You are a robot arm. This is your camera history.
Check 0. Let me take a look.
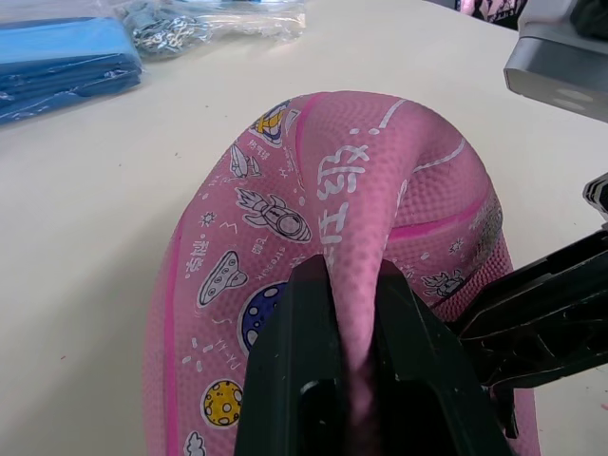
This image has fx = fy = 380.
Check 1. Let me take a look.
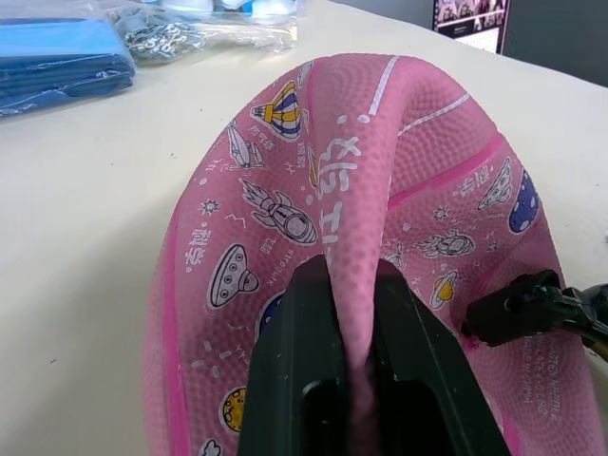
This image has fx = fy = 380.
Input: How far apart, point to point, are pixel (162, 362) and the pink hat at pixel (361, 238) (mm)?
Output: ~57 mm
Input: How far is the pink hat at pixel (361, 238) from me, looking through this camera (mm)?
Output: ~65 mm
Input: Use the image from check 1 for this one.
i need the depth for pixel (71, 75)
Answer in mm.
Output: ~361 mm
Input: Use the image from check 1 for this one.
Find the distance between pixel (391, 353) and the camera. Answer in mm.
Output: ~58 mm
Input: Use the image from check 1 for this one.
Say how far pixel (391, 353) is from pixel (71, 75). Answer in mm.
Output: ~425 mm
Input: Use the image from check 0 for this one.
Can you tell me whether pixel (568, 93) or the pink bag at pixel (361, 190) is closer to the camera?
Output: The pink bag at pixel (361, 190)
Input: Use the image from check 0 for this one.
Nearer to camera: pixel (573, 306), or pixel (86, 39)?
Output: Pixel (573, 306)
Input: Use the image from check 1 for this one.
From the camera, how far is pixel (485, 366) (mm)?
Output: ~149 mm
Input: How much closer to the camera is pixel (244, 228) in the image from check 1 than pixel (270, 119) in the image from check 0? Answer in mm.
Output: 23 mm
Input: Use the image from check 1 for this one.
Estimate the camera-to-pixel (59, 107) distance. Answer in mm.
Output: ~355 mm
